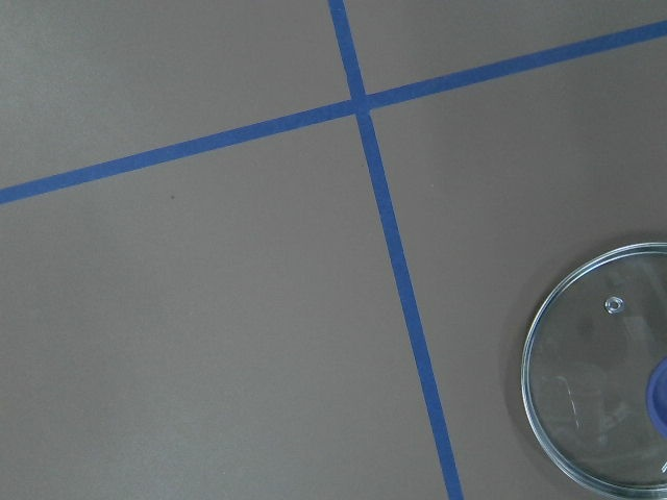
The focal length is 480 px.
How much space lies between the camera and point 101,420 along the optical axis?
13.44 inches

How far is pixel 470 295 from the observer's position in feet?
1.083

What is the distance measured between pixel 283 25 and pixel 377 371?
24.4 centimetres

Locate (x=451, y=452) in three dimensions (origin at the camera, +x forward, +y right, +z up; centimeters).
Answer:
(33.5, 8.2, -13.9)

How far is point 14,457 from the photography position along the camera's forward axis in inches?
13.56

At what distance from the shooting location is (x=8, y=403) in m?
0.343

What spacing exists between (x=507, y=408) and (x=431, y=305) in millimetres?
88

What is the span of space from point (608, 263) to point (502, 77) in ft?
0.471

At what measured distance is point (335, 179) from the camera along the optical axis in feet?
1.082

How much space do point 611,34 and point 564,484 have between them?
30.7 cm

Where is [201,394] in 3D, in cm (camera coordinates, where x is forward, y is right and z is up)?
(33.8, -9.2, -10.0)

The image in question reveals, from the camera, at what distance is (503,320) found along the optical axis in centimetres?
33.0

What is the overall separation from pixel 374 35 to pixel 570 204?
174 mm

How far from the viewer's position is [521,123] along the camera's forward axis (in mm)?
325

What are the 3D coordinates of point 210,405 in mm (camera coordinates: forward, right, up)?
(339, -86, -108)

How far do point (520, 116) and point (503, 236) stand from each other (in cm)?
8.2

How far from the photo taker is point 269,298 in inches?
13.16

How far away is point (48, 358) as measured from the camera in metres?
0.341
